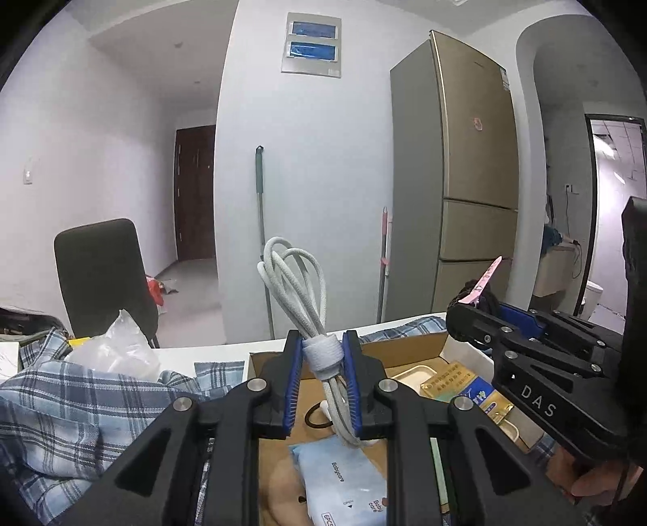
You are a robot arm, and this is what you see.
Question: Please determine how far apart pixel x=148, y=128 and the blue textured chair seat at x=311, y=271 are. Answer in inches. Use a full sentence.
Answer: I can't answer that: there isn't a blue textured chair seat in the photo.

Question: For this image, determine the depth of pixel x=200, y=185. Answer in inches. Tell me briefly.
Answer: 130.1 inches, roughly.

Question: Locate the open cardboard box and estimate the distance from the camera (inches).
Answer: x=408, y=351, 10.5 inches

Question: How far off is pixel x=321, y=448 from whoever took this picture? Answer in inches. Tell me briefly.
Answer: The depth is 4.8 inches.

